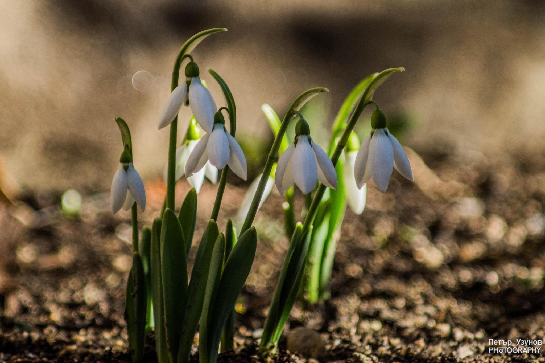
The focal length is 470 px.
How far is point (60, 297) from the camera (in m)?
0.256
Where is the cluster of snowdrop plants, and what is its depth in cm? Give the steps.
Position in the image: (236, 249)
Opposite edges: (130, 350), (389, 69)
Size in the image = √((389 - 130)² + (350 - 69)²) = 382 px
Real size ≈ 13.1 cm
Depth = focal length · real size / size in the image = 470 · 13.1 / 382 = 16.1 cm
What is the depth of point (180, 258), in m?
0.156
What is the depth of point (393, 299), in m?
0.258
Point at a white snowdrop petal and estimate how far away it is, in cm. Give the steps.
Position in the image: (351, 186)
Opposite edges: (347, 153), (358, 214)
Size in the image = √((358 - 347)² + (214 - 153)²) = 62 px
Real size ≈ 2.4 cm
Depth = focal length · real size / size in the image = 470 · 2.4 / 62 = 18.2 cm
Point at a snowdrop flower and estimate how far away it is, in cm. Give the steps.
Position in the image: (381, 155)
Opposite edges: (380, 109), (380, 190)
Size in the image = 190 - 109 = 81 px
Real size ≈ 2.5 cm
Depth = focal length · real size / size in the image = 470 · 2.5 / 81 = 14.5 cm
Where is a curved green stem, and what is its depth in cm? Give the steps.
Position in the image: (275, 153)
Opposite edges: (239, 235), (310, 89)
Size in the image = √((310 - 239)² + (235 - 89)²) = 162 px
Real size ≈ 5.3 cm
Depth = focal length · real size / size in the image = 470 · 5.3 / 162 = 15.4 cm
